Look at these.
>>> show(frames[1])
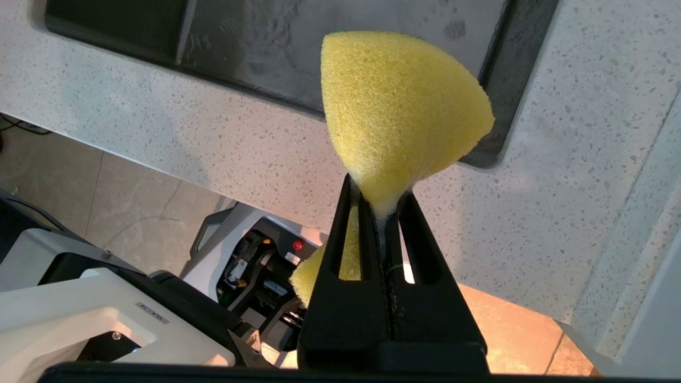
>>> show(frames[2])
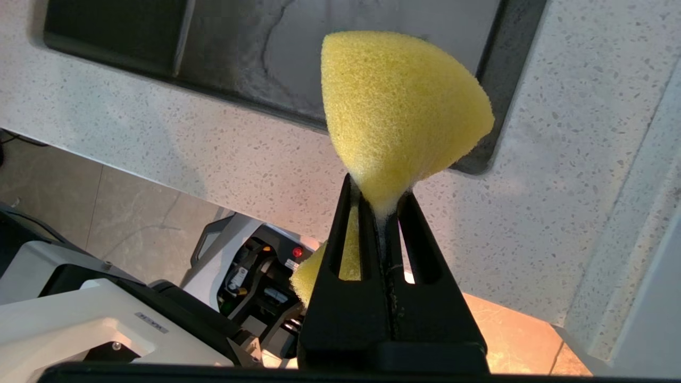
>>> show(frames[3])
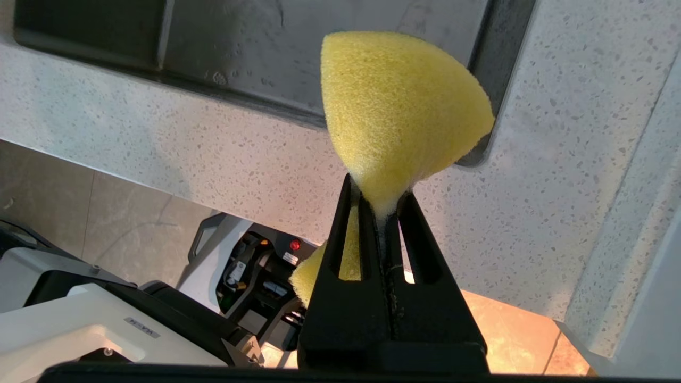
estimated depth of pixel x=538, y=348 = 1.167 m
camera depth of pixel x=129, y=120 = 0.342 m
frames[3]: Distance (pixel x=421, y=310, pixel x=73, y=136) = 0.416 m
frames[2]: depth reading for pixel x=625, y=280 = 0.248 m
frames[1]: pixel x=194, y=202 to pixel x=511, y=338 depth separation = 0.209 m
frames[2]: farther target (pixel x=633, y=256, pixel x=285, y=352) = pixel x=285, y=352
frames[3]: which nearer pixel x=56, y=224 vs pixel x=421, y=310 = pixel x=421, y=310
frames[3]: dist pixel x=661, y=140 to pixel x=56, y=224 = 1.967 m
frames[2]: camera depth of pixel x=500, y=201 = 0.298 m
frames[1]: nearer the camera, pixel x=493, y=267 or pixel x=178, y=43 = pixel x=493, y=267
